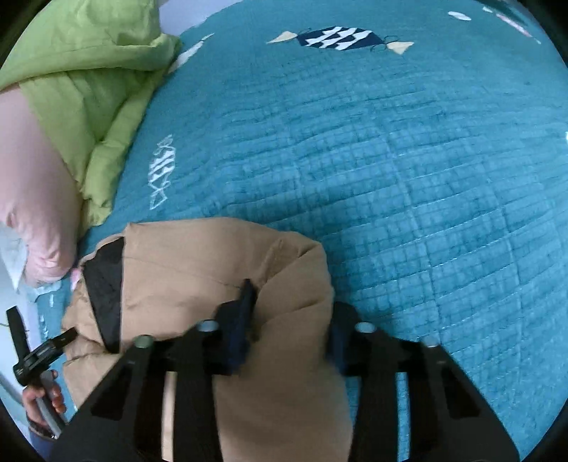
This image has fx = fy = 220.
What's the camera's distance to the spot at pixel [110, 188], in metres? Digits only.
0.239
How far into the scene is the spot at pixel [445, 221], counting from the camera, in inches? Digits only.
4.2
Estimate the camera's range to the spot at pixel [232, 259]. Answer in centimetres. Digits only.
13.3
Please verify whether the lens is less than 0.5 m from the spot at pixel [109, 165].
Yes.
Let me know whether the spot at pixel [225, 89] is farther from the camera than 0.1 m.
Yes.
